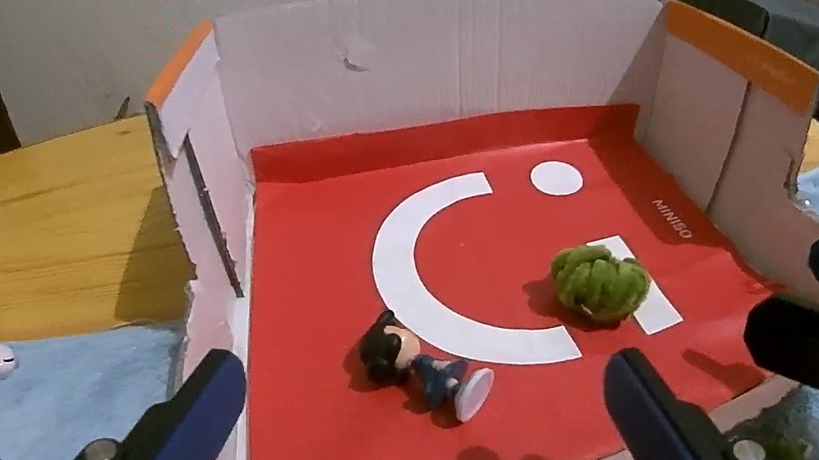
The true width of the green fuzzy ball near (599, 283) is 31 millimetres.
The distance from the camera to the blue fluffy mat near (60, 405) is 160 millimetres.
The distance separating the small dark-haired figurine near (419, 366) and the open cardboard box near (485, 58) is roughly 181 millimetres.
